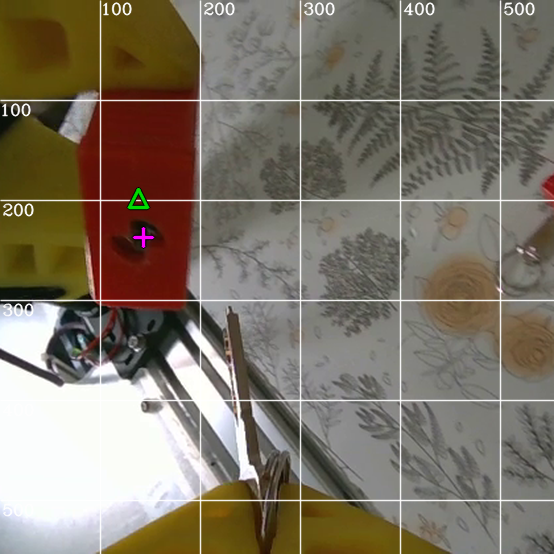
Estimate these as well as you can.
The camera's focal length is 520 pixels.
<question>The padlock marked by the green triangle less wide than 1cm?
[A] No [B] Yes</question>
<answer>A</answer>
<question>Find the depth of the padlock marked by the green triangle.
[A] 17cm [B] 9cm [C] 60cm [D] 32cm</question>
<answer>B</answer>
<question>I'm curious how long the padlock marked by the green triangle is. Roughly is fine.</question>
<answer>4cm</answer>
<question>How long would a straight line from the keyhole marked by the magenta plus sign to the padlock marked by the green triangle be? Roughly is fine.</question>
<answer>1cm</answer>
